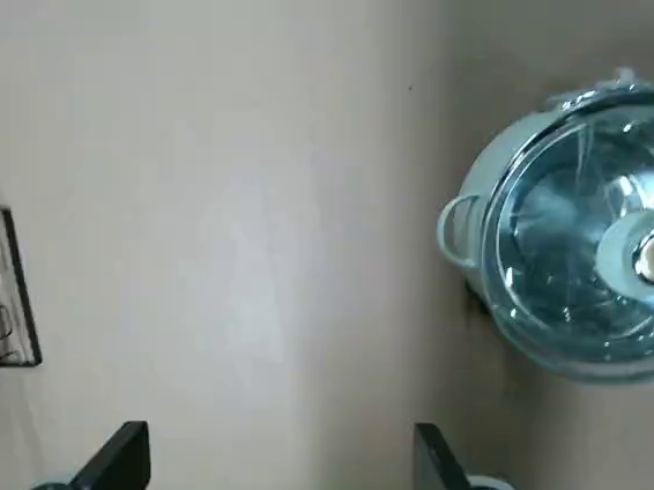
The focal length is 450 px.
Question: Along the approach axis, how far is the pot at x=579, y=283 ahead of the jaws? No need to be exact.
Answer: About 32 centimeters.

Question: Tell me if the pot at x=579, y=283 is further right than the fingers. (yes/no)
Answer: yes

